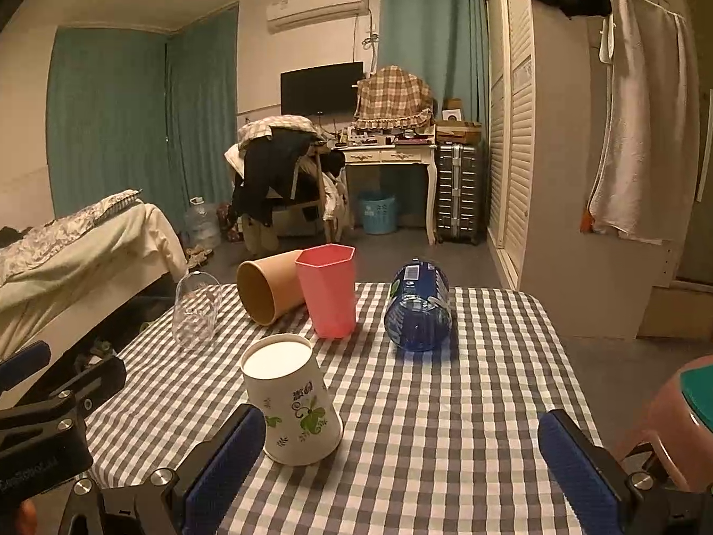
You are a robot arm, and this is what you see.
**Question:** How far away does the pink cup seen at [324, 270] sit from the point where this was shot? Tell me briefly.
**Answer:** From the lens, the pink cup seen at [324, 270] is about 31.8 cm away.

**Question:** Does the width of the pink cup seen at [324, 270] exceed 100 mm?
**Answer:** No.

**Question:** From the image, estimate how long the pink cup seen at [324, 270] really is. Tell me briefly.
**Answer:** The estimate for the length of the pink cup seen at [324, 270] is 10.7 cm.

